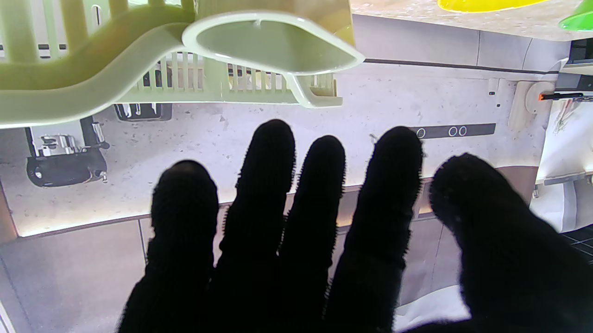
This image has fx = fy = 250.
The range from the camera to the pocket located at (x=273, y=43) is 201 mm.
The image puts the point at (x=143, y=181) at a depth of 505 mm.
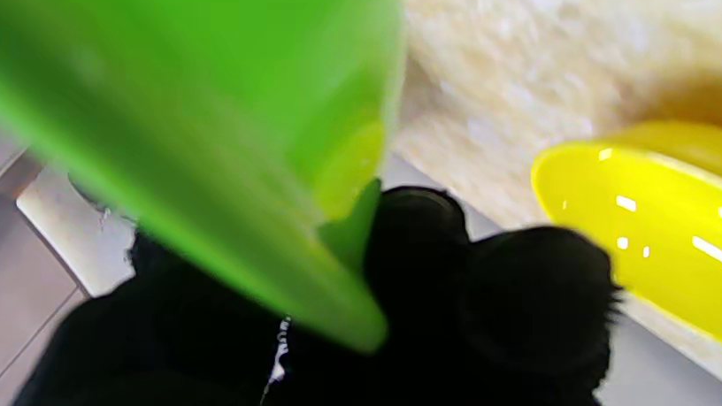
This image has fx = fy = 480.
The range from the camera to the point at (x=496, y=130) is 366 mm.
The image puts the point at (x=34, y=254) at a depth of 695 mm.
